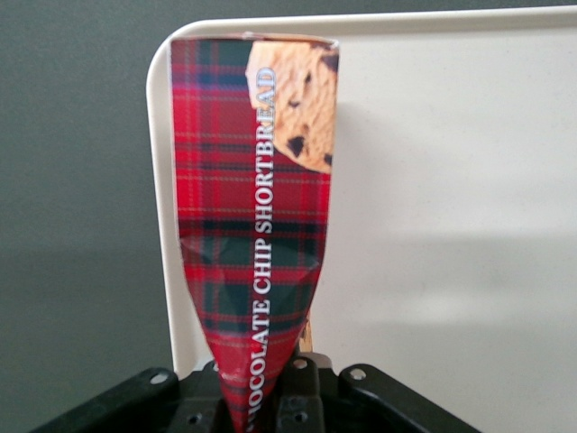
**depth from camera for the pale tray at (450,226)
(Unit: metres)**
0.192 m

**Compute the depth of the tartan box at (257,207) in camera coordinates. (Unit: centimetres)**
8.2 cm

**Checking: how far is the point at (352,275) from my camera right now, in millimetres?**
199 mm

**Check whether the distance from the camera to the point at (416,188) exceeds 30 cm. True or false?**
false

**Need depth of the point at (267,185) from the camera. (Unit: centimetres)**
8.1 cm

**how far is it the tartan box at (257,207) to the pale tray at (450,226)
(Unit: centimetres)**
14.6 cm

